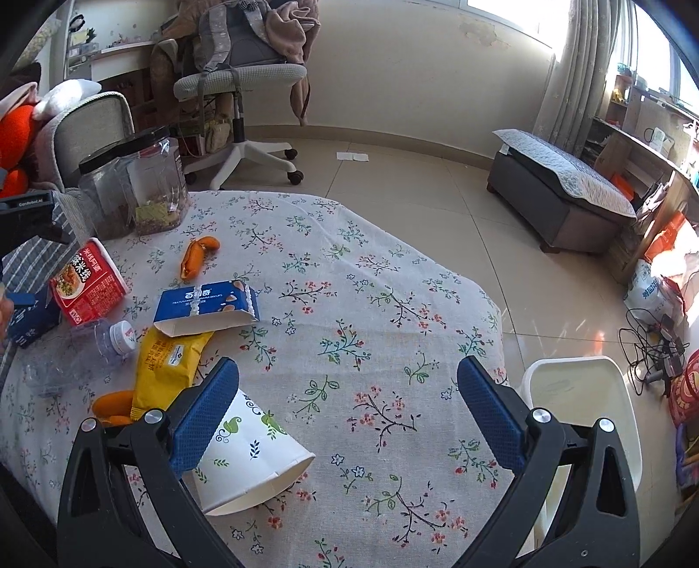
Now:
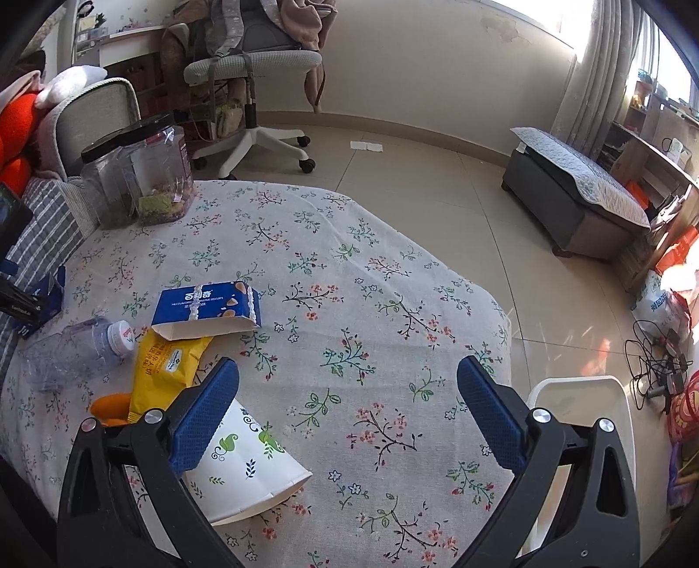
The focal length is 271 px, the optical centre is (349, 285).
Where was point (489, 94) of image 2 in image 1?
[471, 99]
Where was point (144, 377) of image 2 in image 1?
[147, 373]
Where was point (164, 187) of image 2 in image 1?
[159, 197]
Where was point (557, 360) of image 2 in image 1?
[551, 351]
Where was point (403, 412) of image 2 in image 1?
[400, 394]
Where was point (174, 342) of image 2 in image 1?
[176, 339]
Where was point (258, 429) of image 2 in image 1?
[260, 413]
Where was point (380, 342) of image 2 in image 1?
[373, 331]
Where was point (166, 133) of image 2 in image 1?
[162, 145]
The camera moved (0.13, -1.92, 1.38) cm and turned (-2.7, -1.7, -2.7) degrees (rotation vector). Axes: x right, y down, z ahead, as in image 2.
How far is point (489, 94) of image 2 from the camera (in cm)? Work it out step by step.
In image 1: (471, 99)
Lens distortion: too large to triangulate
Depth ≈ 113.5 cm
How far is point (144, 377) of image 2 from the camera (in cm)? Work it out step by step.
In image 1: (147, 373)
Lens distortion: too large to triangulate
Depth ≈ 17.0 cm
